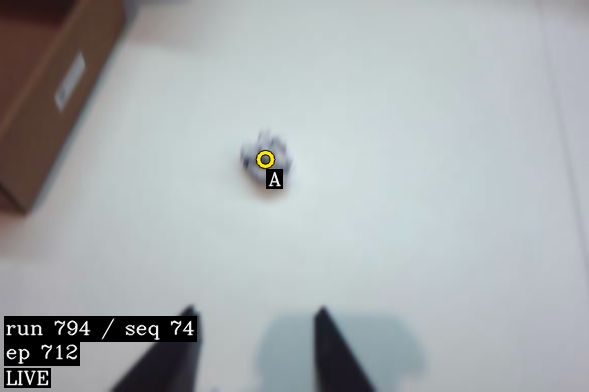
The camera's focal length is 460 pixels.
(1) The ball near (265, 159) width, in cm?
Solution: 3.0 centimetres
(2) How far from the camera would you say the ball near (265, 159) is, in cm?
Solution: 30.5 centimetres
